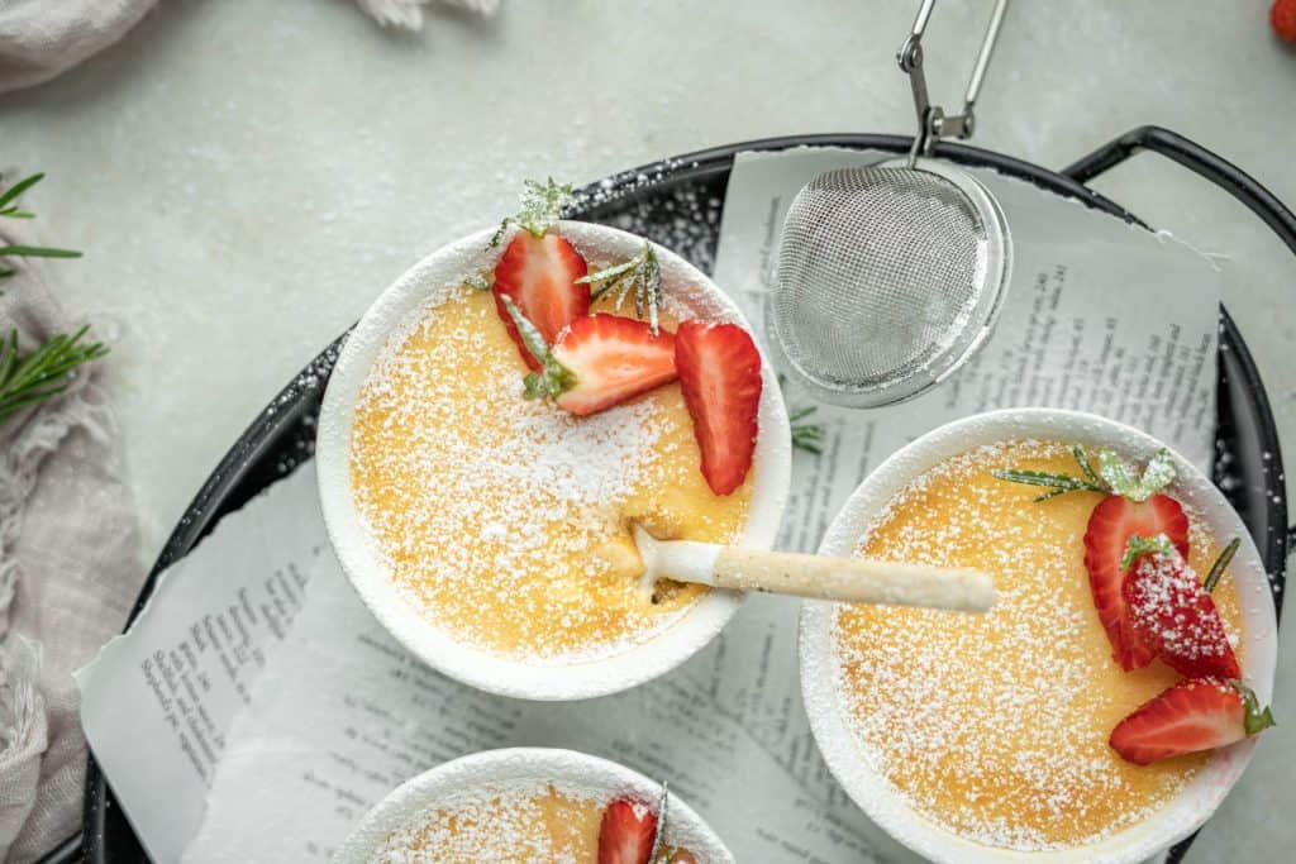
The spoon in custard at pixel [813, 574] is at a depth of 335 mm.
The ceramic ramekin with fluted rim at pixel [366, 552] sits 362 mm from the camera.
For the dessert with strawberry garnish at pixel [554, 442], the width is 89 mm.
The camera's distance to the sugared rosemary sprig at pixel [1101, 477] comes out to 357 mm.
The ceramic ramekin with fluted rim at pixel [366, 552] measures 91 mm across.
